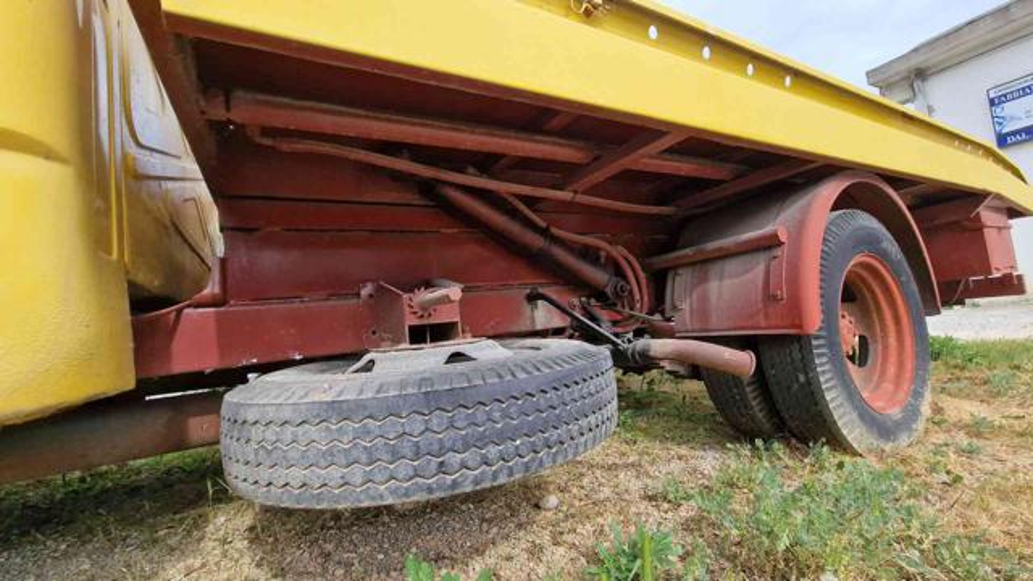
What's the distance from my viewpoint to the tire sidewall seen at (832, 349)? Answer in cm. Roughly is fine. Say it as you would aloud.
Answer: two hundred one centimetres
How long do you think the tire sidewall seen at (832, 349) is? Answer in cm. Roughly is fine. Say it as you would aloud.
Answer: eighty-one centimetres
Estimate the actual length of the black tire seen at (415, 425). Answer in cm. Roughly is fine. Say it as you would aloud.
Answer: eighty centimetres
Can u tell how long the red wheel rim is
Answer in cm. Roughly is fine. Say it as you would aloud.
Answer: sixty-three centimetres
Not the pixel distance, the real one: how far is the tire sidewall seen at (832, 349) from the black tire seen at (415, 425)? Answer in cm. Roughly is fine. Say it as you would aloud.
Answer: one hundred forty-five centimetres
